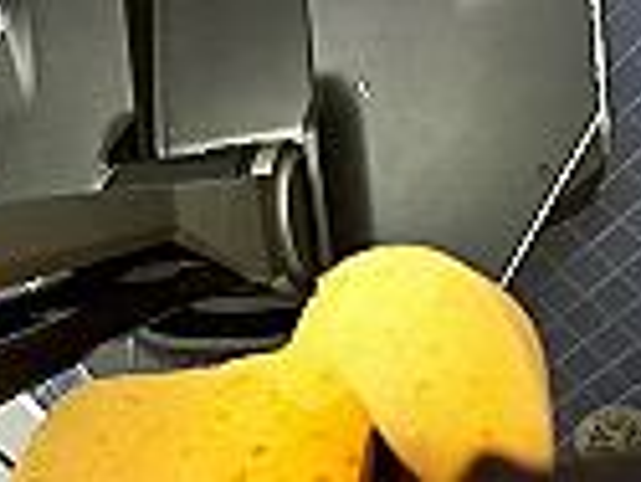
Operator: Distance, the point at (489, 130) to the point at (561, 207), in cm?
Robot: 10.2 centimeters
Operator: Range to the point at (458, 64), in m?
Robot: 0.361 meters
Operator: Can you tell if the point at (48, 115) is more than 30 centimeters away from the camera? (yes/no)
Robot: yes
